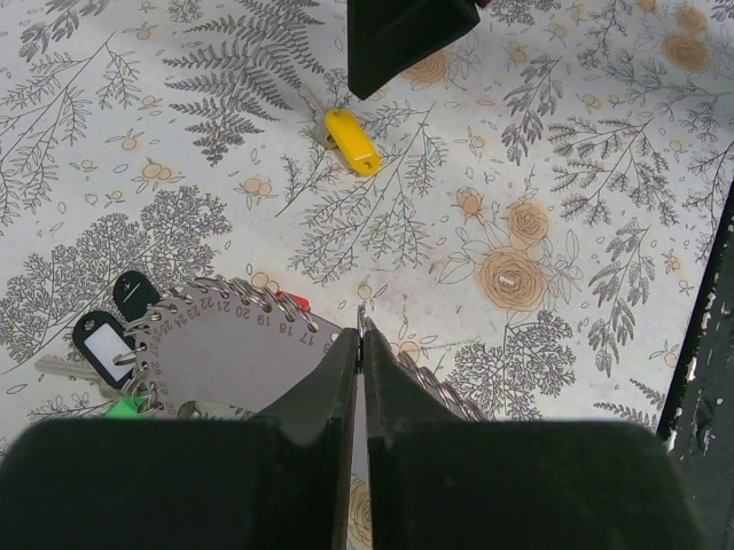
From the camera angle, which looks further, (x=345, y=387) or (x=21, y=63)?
(x=21, y=63)

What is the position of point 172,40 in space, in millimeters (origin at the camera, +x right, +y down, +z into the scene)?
(-133, -162, 297)

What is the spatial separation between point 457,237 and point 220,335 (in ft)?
0.504

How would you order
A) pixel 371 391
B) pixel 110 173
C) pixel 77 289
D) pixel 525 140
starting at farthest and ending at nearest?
pixel 525 140 > pixel 110 173 > pixel 77 289 > pixel 371 391

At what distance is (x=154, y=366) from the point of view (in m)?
0.189

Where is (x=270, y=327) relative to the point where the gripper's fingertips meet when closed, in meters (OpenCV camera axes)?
(-0.034, -0.001, 0.018)

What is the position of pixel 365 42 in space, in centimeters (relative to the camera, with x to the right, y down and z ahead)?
(-0.2, -12.0, 22.3)

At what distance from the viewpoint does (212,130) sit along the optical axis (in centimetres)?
27.6

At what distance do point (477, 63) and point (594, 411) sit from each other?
246mm

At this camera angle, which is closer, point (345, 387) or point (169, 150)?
point (345, 387)

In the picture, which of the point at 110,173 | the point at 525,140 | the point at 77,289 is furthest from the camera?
the point at 525,140

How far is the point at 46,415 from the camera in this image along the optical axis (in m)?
0.212

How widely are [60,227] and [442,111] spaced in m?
0.243

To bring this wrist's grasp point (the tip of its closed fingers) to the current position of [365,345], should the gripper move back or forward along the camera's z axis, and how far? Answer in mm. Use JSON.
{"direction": "back", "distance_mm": 20}

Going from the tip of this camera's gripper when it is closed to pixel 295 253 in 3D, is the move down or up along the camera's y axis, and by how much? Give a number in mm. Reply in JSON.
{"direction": "up", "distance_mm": 34}

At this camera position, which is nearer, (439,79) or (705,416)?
(705,416)

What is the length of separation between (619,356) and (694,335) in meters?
0.053

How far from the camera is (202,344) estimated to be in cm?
17.8

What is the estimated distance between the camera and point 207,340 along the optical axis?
177mm

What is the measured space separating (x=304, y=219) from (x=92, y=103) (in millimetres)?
153

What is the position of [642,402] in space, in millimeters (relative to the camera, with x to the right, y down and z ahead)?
(153, 68, 247)

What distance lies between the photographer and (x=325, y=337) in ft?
0.534

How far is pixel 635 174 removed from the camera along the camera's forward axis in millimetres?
301

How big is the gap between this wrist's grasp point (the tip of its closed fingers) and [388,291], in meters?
0.105

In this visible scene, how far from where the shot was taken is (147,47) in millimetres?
292

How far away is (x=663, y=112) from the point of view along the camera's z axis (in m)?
0.324

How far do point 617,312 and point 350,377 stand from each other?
223mm
